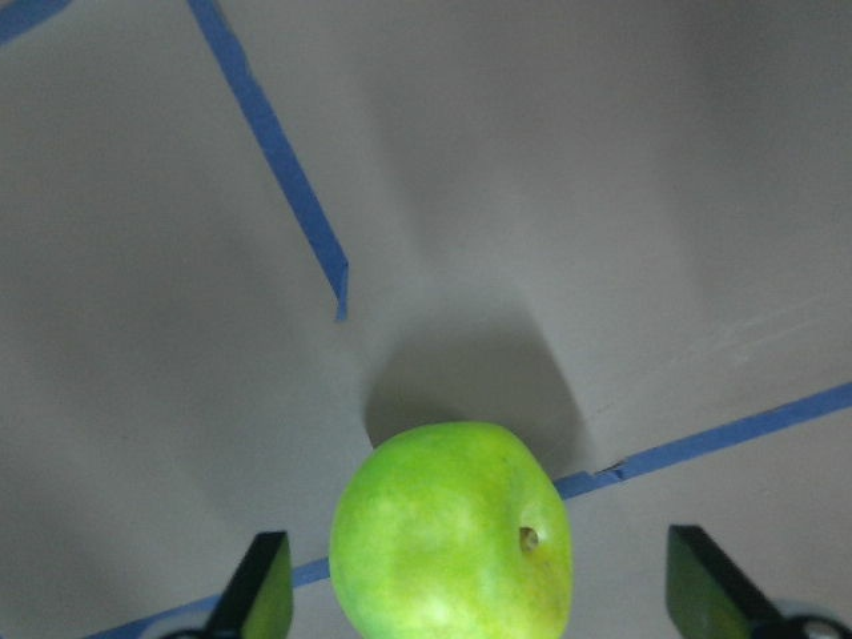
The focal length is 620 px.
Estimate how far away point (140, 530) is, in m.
0.27
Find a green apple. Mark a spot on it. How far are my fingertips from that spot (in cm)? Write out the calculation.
Where the fingertips would meet: pixel (474, 542), depth ≈ 16.0 cm
Green apple: pixel (450, 533), depth ≈ 19.1 cm
Forward = object depth - fingertip depth = 19.1 - 16.0 = 3.1 cm
Right of the fingertips ≈ -0.5 cm
Down from the fingertips ≈ 0.8 cm
Straight-line distance = √(forward² + right² + down²) = √(3.1² + (-0.5)² + 0.8²) = 3.2 cm
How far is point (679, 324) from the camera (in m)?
0.22
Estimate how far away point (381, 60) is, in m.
0.20
